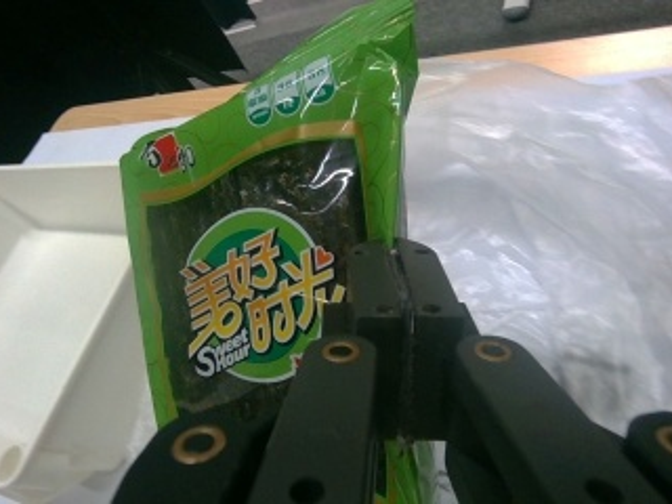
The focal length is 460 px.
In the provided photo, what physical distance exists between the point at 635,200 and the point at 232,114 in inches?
6.88

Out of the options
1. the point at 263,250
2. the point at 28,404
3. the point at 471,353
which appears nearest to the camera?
the point at 471,353

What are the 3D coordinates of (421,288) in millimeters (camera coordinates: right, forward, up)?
(16, 87, -7)

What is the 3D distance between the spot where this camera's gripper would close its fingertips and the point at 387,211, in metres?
0.02

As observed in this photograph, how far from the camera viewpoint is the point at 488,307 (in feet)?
0.79

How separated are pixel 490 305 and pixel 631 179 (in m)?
0.09

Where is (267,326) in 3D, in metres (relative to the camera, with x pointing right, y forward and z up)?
(-0.019, 0.132, -0.021)

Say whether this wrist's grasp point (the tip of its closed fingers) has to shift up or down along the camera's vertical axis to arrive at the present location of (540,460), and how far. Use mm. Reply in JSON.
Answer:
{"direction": "down", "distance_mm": 17}

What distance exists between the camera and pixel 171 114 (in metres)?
0.51

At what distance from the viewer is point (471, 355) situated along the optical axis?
0.230ft

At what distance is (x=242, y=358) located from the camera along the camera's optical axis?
13.7 centimetres

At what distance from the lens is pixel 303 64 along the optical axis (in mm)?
127

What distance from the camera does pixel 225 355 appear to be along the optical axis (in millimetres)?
141

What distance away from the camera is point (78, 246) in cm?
42.2

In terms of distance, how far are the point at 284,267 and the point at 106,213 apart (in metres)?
0.31

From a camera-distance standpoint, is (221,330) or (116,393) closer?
(221,330)

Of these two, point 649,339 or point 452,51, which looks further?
point 452,51

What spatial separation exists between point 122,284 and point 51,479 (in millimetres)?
101

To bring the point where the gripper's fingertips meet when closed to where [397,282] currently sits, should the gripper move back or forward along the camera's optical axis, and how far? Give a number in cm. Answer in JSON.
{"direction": "back", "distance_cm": 2.2}

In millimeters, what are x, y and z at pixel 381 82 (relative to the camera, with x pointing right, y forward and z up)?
(11, 114, 42)

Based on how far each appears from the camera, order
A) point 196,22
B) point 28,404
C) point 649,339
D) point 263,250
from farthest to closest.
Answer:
point 196,22 → point 28,404 → point 649,339 → point 263,250

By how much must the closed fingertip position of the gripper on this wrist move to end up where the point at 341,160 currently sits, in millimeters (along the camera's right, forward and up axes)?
(-11, 10, 31)

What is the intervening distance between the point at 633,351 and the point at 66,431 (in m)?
0.28

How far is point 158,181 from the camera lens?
16.2cm

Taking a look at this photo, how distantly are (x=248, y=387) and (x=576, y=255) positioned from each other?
0.602ft

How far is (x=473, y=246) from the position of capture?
0.860 feet

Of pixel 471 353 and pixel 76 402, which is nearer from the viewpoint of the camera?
pixel 471 353
